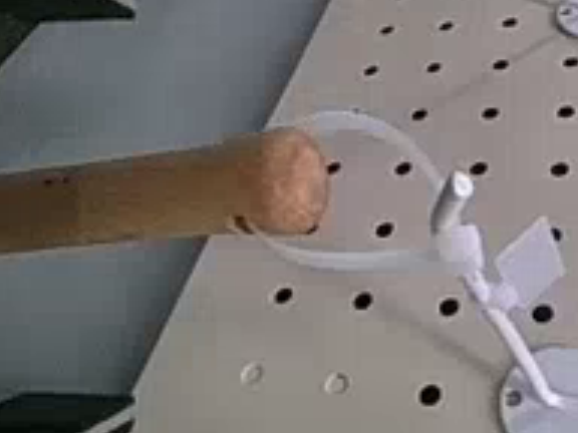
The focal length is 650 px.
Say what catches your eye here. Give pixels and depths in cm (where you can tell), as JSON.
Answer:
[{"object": "pegboard hook", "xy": [489, 275]}, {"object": "white hook", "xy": [558, 401], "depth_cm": 16.1}]

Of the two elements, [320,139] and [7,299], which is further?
[7,299]

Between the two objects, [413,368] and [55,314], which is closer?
[413,368]

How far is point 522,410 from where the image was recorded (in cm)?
16.6

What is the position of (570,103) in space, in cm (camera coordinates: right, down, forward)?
(10.6, -4.3, 23.0)

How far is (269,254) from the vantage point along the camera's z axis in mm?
240

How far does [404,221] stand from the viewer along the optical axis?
22.6 cm

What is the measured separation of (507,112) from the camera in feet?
0.786

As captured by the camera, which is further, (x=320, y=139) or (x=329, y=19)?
(x=329, y=19)

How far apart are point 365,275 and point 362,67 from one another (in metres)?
0.113

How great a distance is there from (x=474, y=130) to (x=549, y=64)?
4.5 centimetres

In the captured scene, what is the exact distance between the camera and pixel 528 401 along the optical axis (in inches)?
6.55

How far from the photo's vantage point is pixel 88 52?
17.76 inches

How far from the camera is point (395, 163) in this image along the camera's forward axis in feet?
0.803

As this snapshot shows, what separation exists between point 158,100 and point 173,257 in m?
0.120

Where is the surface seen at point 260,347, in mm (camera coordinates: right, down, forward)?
(-8, 42, 216)

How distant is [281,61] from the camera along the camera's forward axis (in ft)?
1.204

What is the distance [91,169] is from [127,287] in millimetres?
165
